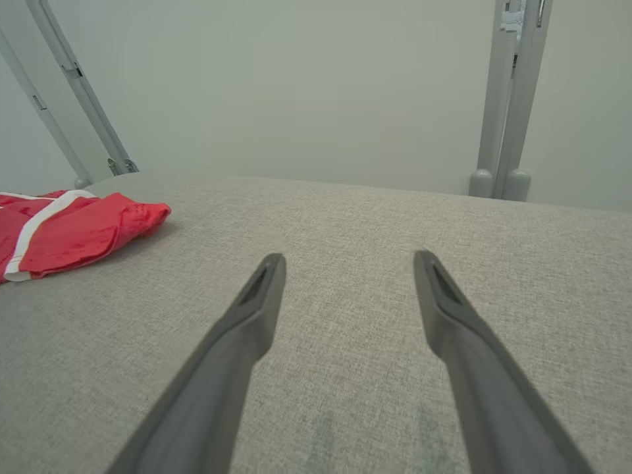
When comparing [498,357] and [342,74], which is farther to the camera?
[342,74]

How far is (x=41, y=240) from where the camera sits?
30.6 cm

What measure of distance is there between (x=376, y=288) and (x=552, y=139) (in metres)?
0.47

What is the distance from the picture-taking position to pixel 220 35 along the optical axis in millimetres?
622

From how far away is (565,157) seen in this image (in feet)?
1.59

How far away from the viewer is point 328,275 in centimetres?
23.1

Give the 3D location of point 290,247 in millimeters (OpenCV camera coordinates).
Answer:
(-21, 8, 272)

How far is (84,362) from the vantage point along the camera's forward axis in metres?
0.21

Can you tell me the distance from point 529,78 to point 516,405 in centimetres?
55.4

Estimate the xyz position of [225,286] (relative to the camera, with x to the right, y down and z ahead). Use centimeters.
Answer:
(-6.7, 3.7, 24.7)

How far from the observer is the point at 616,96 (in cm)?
41.7

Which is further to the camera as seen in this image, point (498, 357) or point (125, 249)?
point (125, 249)

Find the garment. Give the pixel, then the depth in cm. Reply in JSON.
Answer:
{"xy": [68, 231], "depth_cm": 30.6}

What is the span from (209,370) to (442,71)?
568mm

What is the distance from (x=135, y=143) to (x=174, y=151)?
0.444 feet

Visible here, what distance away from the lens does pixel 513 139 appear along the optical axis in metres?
0.50

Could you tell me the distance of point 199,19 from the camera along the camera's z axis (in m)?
0.62

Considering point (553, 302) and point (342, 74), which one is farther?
point (342, 74)
